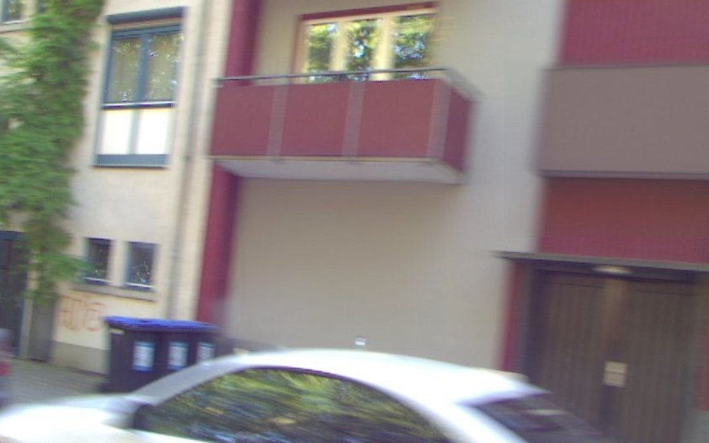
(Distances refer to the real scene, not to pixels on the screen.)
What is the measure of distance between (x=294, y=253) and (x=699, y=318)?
5730mm

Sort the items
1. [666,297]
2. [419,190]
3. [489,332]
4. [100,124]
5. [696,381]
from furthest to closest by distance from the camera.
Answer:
1. [100,124]
2. [419,190]
3. [489,332]
4. [666,297]
5. [696,381]

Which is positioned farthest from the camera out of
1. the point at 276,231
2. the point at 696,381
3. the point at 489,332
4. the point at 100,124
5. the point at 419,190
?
the point at 100,124

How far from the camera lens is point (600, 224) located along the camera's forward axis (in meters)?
10.5

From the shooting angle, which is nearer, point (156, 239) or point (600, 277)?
point (600, 277)

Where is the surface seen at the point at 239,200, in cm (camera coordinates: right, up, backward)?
(-180, 30, -1293)

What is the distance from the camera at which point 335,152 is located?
35.9 ft

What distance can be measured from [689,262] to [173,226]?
7530mm

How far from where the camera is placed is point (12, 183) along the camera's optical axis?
41.6 feet

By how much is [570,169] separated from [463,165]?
6.56ft

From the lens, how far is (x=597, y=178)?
43.5 feet

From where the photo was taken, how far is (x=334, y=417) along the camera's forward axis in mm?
3627

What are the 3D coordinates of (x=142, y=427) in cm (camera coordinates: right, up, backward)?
(-109, -101, -410)

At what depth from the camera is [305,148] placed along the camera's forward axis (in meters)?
11.2

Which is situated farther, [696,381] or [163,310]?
[163,310]

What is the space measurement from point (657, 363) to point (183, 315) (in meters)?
6.92

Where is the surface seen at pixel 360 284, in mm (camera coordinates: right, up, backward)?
(90, -893, -11901)

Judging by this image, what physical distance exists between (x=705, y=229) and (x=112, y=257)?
10397 millimetres

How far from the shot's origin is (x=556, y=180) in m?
11.0

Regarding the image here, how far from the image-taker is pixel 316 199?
12.4 m

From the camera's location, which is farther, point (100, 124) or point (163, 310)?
point (100, 124)

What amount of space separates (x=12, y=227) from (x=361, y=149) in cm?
693

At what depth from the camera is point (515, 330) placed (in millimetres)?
10530
